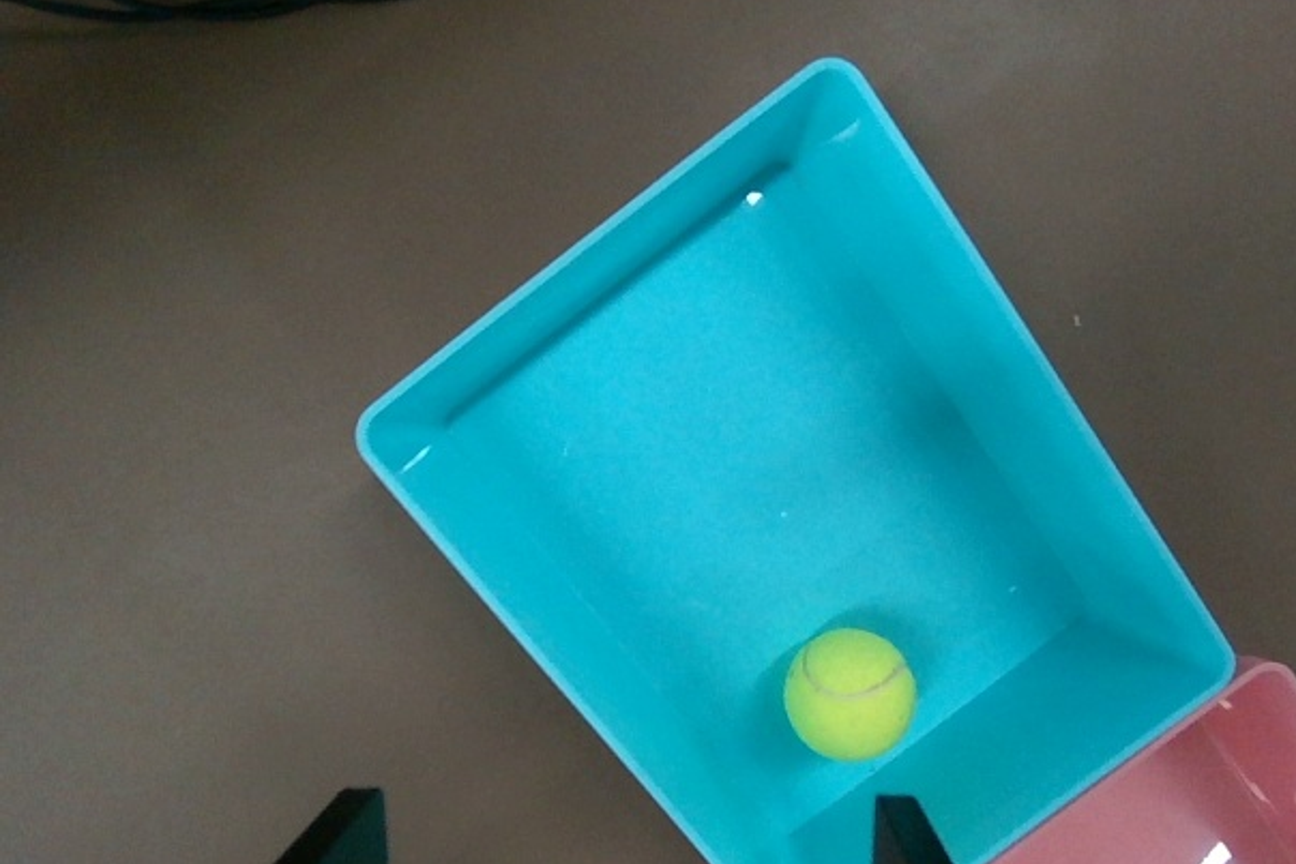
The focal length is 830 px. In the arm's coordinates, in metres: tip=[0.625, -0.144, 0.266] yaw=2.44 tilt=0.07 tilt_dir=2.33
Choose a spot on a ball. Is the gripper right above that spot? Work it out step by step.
Ball: at (852, 693)
Where the gripper would land: (629, 563)
Offset right in the image ≈ 0.106 m
Offset up in the image ≈ -0.059 m
Image right, in the arm's axes = (cos(yaw), sin(yaw)) = (cos(2.44), sin(2.44)) = (-0.764, 0.645)
Image up, in the arm's axes = (-sin(yaw), cos(yaw)) = (-0.645, -0.764)
Move = offset right × image right + offset up × image up = 0.106 × (-0.764, 0.645) + (-0.059) × (-0.645, -0.764) = (-0.043, 0.113) m
New position = tip + move = (0.625, -0.144) + (-0.043, 0.113) = (0.582, -0.031) m
Length of the move = √((-0.043)² + 0.113²) = 0.121 m
Lined up (within 0.02 m)? 0.121 ≥ 0.02, so no
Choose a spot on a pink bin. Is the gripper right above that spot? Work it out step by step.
Pink bin: at (1138, 854)
Where the gripper would land: (629, 563)
Offset right in the image ≈ 0.295 m
Offset up in the image ≈ -0.184 m
Image right, in the arm's axes = (cos(yaw), sin(yaw)) = (cos(2.44), sin(2.44)) = (-0.764, 0.645)
Image up, in the arm's axes = (-sin(yaw), cos(yaw)) = (-0.645, -0.764)
Move = offset right × image right + offset up × image up = 0.295 × (-0.764, 0.645) + (-0.184) × (-0.645, -0.764) = (-0.107, 0.331) m
New position = tip + move = (0.625, -0.144) + (-0.107, 0.331) = (0.518, 0.187) m
Length of the move = √((-0.107)² + 0.331²) = 0.348 m
Lined up (within 0.02 m)? 0.348 ≥ 0.02, so no
